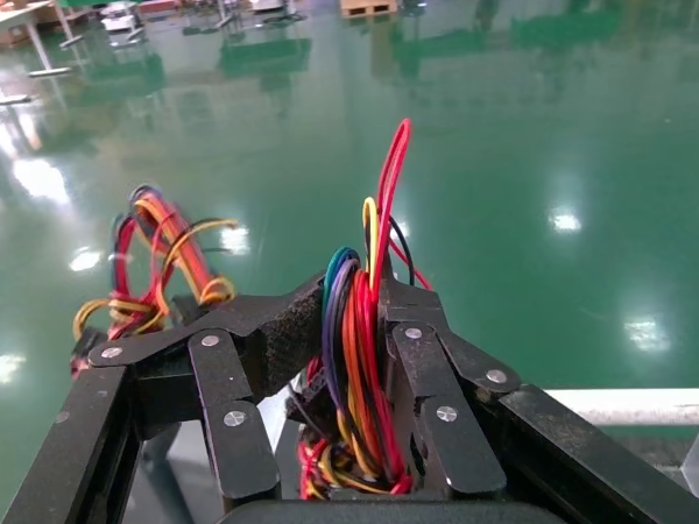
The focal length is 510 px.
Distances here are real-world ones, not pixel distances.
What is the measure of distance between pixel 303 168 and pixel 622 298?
5.279 ft

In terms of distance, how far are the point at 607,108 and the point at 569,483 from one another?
3203 millimetres

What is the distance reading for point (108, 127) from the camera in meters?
3.352

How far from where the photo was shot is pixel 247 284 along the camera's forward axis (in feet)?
6.509

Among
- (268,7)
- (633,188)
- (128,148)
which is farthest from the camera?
(268,7)

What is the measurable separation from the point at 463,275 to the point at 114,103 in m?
3.110

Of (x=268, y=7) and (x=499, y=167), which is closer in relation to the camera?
(x=499, y=167)

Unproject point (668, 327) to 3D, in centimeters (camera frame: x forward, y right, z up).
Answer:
(161.1, 98.5, -20.4)

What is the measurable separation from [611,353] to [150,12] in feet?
20.173

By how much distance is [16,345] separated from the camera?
5.808 ft

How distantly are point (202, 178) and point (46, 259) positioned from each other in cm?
86.3

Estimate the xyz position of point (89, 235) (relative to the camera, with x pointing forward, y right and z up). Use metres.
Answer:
(2.299, -1.212, 0.122)

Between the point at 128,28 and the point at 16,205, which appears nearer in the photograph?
the point at 16,205

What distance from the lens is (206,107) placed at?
3471 mm

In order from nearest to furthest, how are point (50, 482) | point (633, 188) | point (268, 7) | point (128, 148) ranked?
point (50, 482) → point (633, 188) → point (128, 148) → point (268, 7)

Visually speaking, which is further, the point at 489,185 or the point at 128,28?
the point at 128,28

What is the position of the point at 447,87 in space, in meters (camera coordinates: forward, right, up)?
(3.299, 0.631, 1.124)

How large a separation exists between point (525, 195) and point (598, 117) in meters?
0.894

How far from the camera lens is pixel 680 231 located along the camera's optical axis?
1.971m

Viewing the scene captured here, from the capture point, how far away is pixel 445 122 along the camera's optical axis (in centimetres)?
290.2

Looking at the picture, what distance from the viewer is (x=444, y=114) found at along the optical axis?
2996mm

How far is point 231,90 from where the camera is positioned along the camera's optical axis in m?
3.699

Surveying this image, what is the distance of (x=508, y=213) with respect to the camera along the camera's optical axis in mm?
2174
